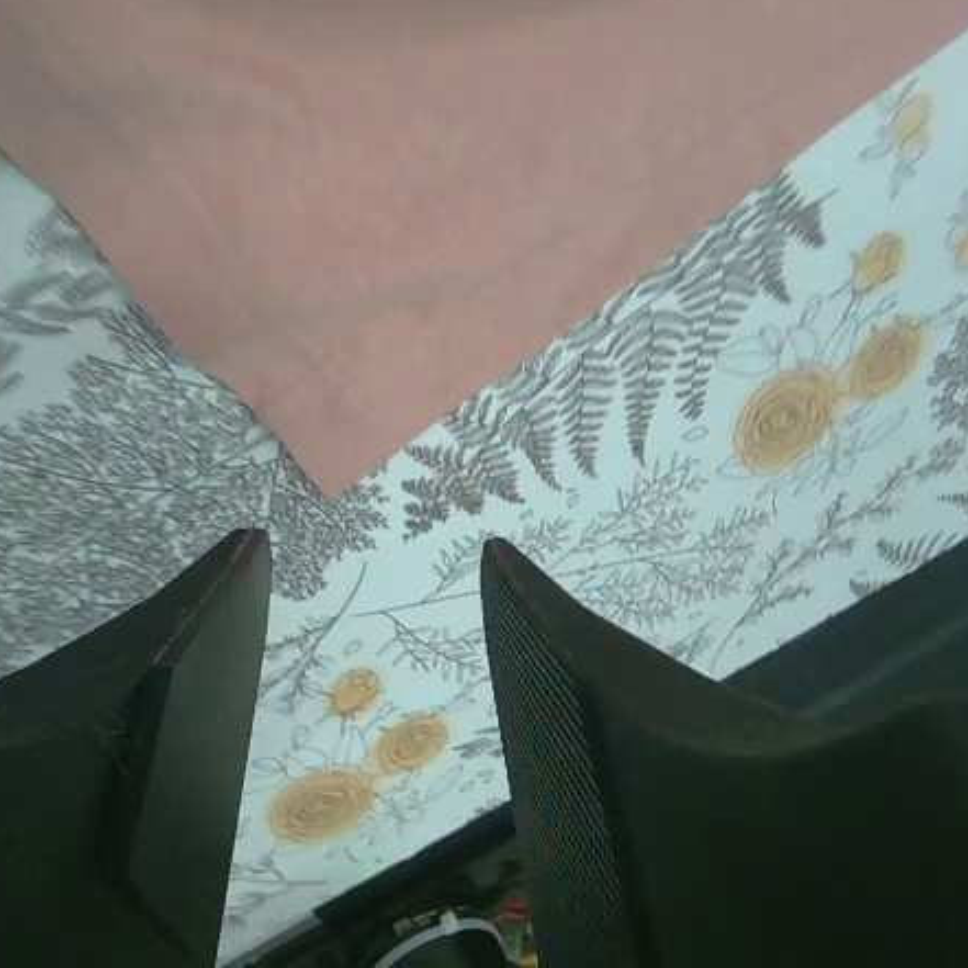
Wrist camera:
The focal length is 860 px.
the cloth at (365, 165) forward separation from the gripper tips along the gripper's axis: 4.1 inches
